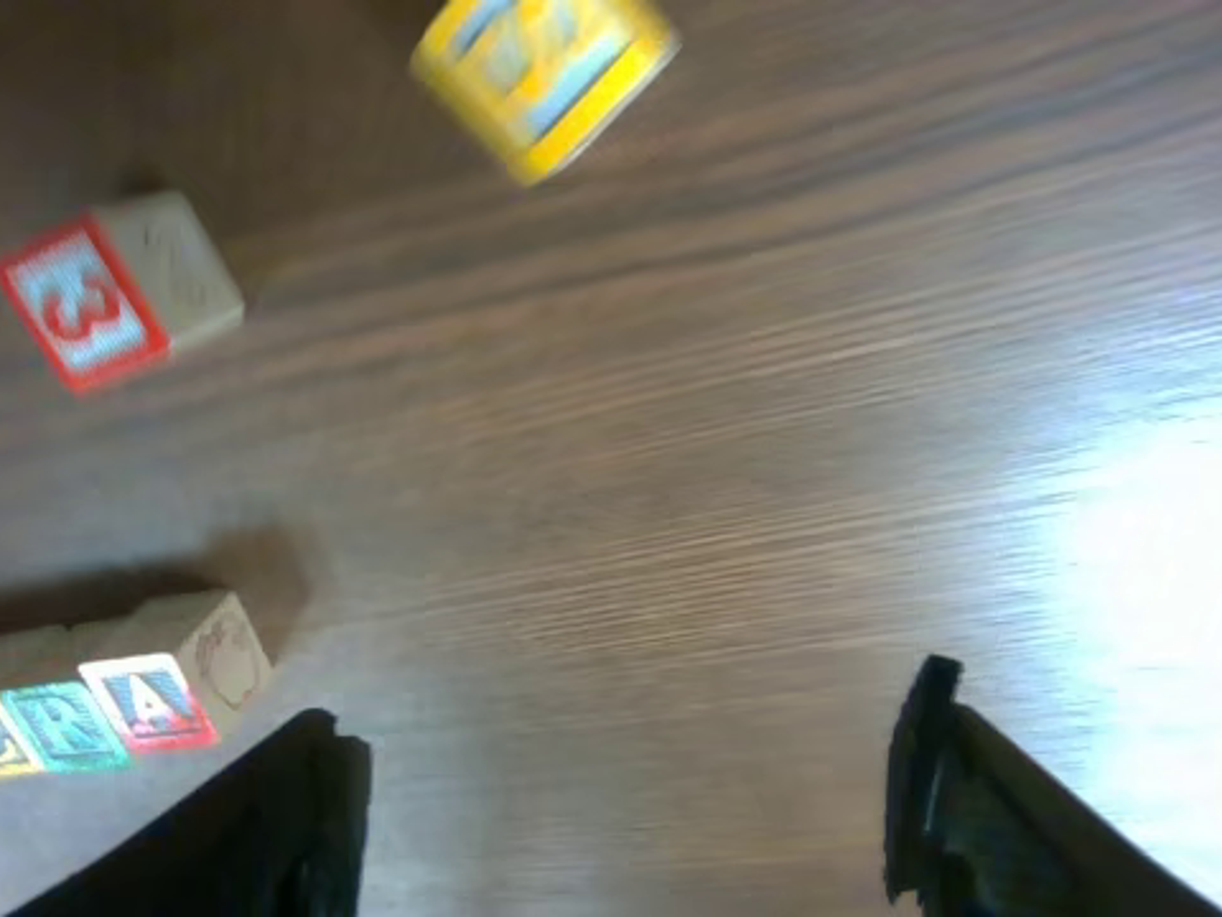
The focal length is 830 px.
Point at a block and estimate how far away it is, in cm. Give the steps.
Pixel: (120, 291)
Opposite edges: (36, 341), (211, 242)
Span in pixels = sqrt((211 - 36)^2 + (341 - 242)^2) = 201 px
Real span: about 4.2 cm
Depth = focal length * real span / span in pixels = 830 * 4.2 / 201 = 17.3 cm
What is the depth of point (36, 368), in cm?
21.2
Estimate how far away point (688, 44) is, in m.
0.16
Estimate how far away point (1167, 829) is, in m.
0.22
